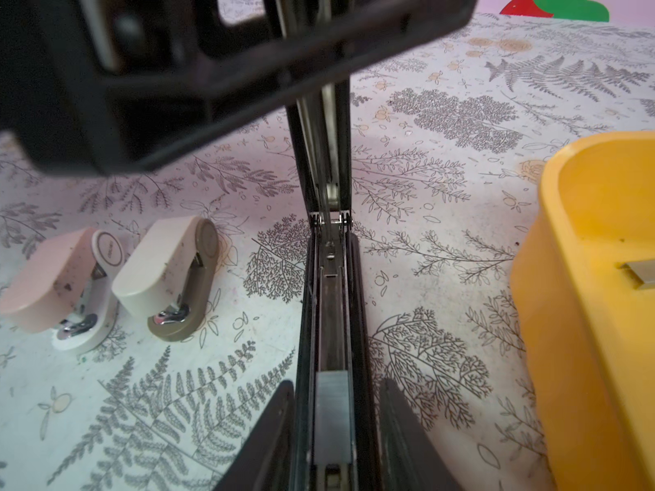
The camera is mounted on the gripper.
> The distance from the gripper fingertips to the yellow tray at (586, 382) is what, in m? Number only.
0.080
> Ignoring left-right and up-down, how far ahead of the fingers along the tool axis is the cream stapler at (161, 264), in m? Number only.
0.051
> Compared with the jaws, is the cream stapler at (161, 264) on the left or the right?
left
> how much do i slide the jaws over and up or down so they're lined up on the pink stapler at (49, 289)
Answer in m. Number only. Count right and up as positive.
[-0.131, +0.011]
